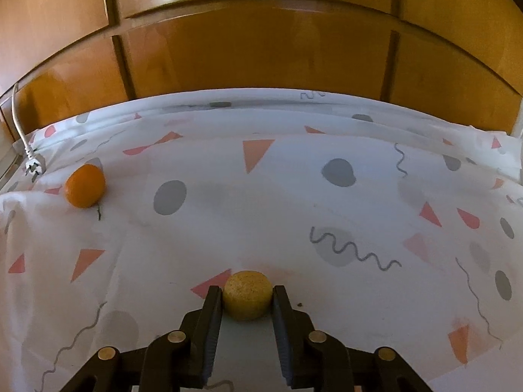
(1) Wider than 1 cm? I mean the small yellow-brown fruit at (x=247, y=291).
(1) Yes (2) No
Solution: 1
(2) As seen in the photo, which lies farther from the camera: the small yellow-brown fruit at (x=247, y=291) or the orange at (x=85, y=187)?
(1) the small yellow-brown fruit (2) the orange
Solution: 2
